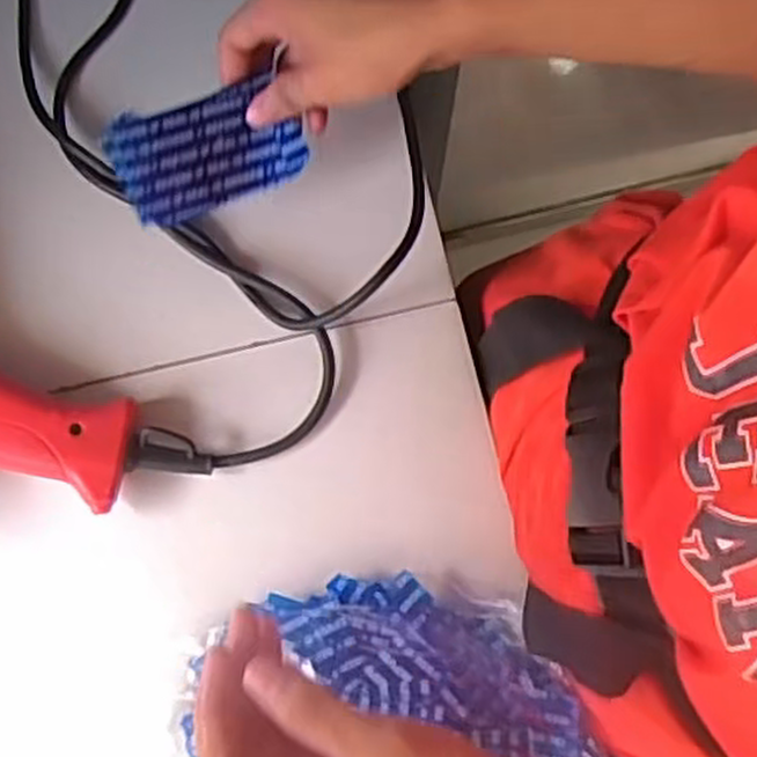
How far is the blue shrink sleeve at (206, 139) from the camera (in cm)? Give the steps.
Edges: (121, 190), (302, 121)
Physical size: about 10.0 cm
Size in pixels = sqrt((302 - 121)^2 + (190 - 121)^2) = 194 px
Focal length: about 920 px
Distance = focal length * physical size / size in pixels = 920 * 10.0 / 194 = 47.4 cm
